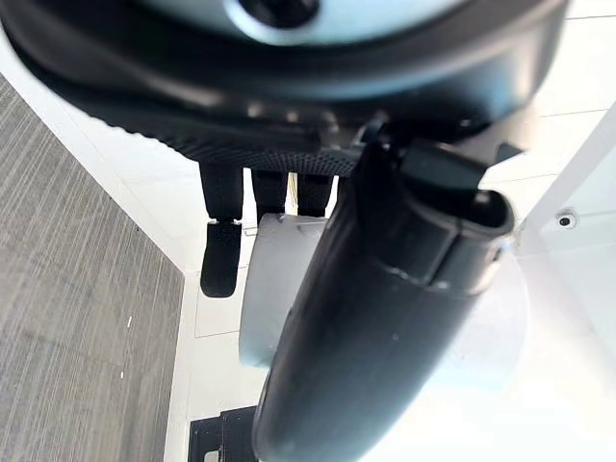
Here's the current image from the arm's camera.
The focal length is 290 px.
Operator: what is distance between the spot at pixel [115, 327] and the spot at pixel [513, 370]
A) 138.8 centimeters B) 65.9 centimeters
Robot: A
Operator: For the log: distance between the spot at pixel [273, 150] and the spot at pixel [126, 223]?
A) 152.7 centimeters B) 77.4 centimeters
Robot: A
Operator: What is the direct line distance between the spot at pixel [73, 164] and the spot at pixel [29, 18]?
A) 201.4 centimeters B) 133.8 centimeters C) 303.1 centimeters D) 88.9 centimeters
Robot: B
Operator: i need the depth for the spot at pixel [126, 223]
A) 131.7 centimeters B) 60.5 centimeters
Robot: A
Operator: Depth-wise, the spot at pixel [115, 327] or the spot at pixel [29, 18]: which comes first?
A) the spot at pixel [29, 18] B) the spot at pixel [115, 327]
Robot: A
Operator: Need to know if the spot at pixel [513, 370] is further from the camera than the spot at pixel [102, 131].
A) Yes B) No
Robot: B
Operator: Depth of the spot at pixel [273, 150] from the viewer?
A) 11.7 centimeters B) 20.7 centimeters C) 6.6 centimeters
Robot: C
Operator: What's the camera's distance to the spot at pixel [73, 164]?
A) 33.4 centimeters B) 18.9 centimeters C) 104.0 centimeters D) 58.9 centimeters
Robot: C
